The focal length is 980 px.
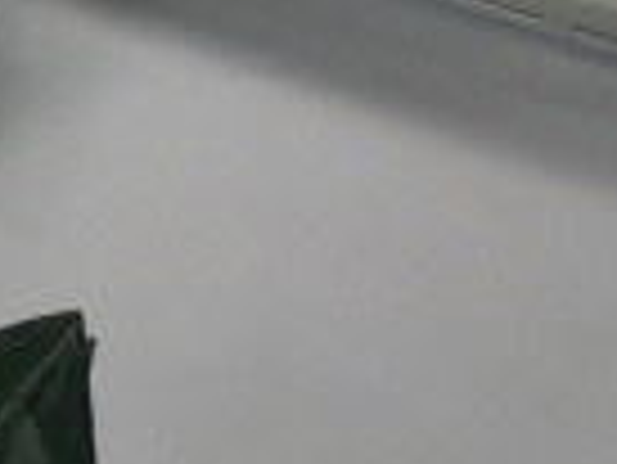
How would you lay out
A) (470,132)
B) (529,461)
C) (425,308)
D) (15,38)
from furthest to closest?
(15,38) → (470,132) → (425,308) → (529,461)

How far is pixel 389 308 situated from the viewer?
23.3 cm

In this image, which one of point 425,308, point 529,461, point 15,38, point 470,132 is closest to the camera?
point 529,461

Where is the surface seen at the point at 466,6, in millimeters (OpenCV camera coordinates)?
(46, -65, 289)

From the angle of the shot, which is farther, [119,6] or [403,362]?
[119,6]

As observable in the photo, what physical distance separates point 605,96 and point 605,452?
103 millimetres

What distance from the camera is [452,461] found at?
0.21 metres

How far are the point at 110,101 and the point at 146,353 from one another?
0.09 metres

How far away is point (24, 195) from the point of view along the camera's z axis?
0.28 m

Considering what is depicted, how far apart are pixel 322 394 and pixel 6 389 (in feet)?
0.48

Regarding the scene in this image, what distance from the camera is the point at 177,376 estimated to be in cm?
23.2

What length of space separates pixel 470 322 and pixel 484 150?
0.05m

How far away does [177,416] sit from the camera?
0.23m

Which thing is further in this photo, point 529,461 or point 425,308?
point 425,308

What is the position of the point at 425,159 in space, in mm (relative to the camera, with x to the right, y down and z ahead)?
(31, -19, 260)

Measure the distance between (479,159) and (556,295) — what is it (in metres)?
0.05

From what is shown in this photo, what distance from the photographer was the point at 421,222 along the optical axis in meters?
0.25

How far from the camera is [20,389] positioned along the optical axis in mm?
82

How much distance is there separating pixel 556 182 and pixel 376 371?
6.9 centimetres

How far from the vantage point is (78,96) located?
297 millimetres

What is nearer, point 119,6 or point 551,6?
point 551,6

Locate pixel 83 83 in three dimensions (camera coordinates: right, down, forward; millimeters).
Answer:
(-67, -44, 300)

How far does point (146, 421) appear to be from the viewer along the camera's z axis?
0.741ft
